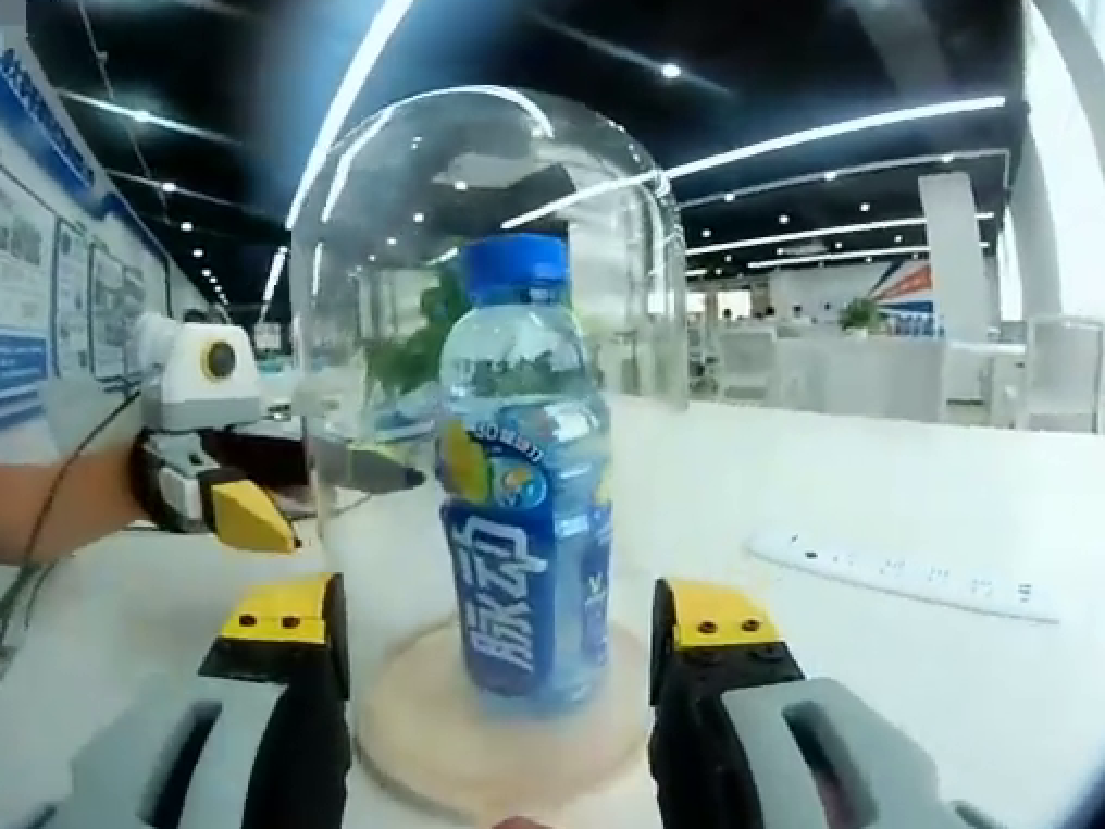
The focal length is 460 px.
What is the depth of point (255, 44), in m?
2.081
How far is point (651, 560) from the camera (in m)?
0.342
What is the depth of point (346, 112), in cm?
291.0
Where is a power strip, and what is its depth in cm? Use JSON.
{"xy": [784, 547], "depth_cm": 31.9}
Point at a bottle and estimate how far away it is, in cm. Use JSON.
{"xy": [523, 412], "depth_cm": 15.2}
